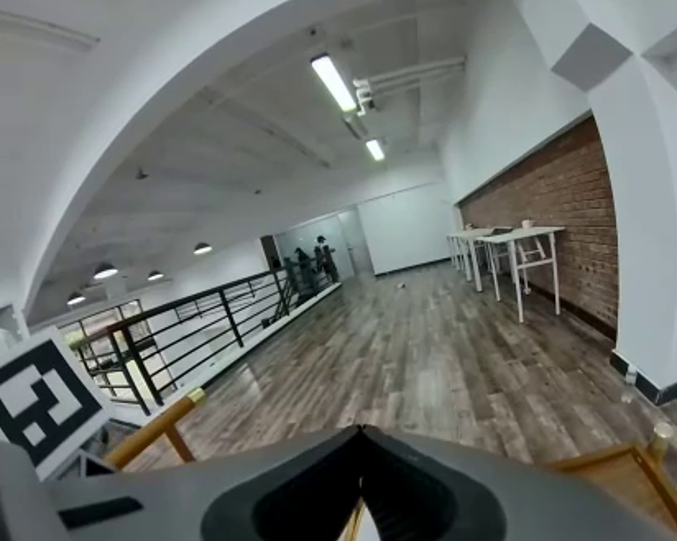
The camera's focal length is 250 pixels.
Could you tell me how far apart the spot at pixel x=562, y=411 and the spot at pixel x=400, y=198 really are (metres)? Digits only.
Answer:
4.80
Which object has the greater depth, the spot at pixel x=290, y=385 or the spot at pixel x=271, y=97?
Answer:
spot at pixel x=271, y=97
the spot at pixel x=286, y=84 further than 4.4 meters from cam
Answer:
No.
When you look at this picture and think about how far things are from the camera, which would you say is nearer, the spot at pixel x=400, y=198 or the spot at pixel x=543, y=408?
Answer:
spot at pixel x=543, y=408
